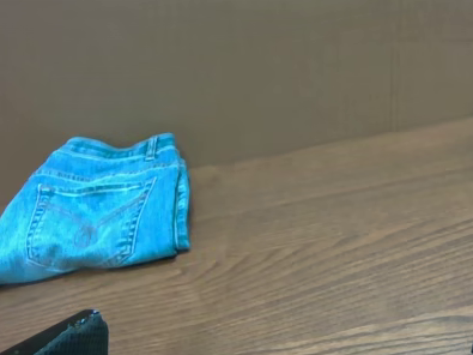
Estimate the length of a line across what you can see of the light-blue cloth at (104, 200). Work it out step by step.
Actual size ≈ 21.7 cm
Endpoints: (0, 218), (188, 187)
Size in the image = sqrt((188 - 0)^2 + (218 - 187)^2) = 191 px
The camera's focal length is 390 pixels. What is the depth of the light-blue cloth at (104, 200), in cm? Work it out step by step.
Distance = focal length * actual size / size in the image = 390 * 21.7 / 191 = 44.3 cm
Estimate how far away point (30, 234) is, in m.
0.41
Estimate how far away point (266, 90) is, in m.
0.57
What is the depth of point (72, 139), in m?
0.55
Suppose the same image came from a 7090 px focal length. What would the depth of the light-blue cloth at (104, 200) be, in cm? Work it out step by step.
Distance = focal length * actual size / size in the image = 7090 * 21.7 / 191 = 805.5 cm
